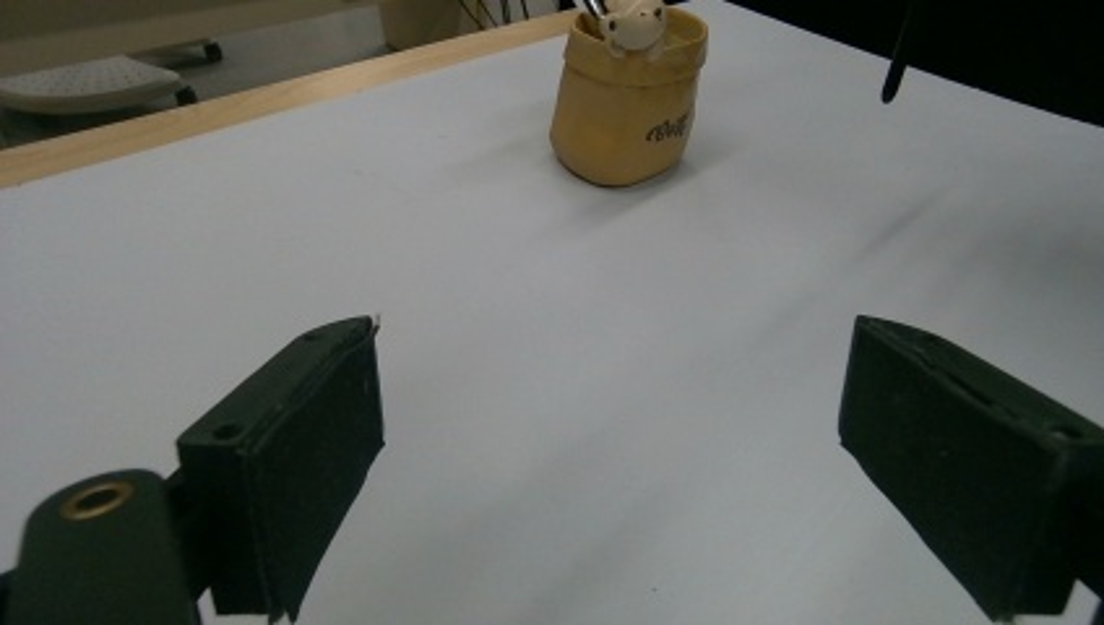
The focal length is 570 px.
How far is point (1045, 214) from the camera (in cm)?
32.4
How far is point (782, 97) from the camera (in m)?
0.423
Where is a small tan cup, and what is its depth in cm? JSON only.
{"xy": [623, 118], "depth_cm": 29.7}
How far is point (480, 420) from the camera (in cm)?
21.4
